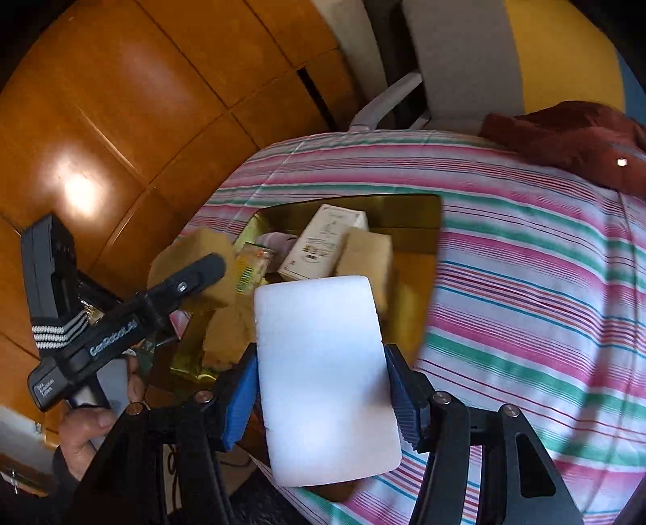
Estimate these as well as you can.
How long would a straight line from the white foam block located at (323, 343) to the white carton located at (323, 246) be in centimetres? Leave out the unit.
14.8

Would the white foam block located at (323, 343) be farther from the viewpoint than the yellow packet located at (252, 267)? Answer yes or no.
No.

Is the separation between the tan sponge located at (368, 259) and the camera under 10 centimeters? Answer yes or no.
No.

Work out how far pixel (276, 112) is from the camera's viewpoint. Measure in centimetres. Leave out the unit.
82.1

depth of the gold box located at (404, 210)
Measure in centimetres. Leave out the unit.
25.1

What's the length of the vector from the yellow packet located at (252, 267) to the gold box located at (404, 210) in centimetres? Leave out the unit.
18.6

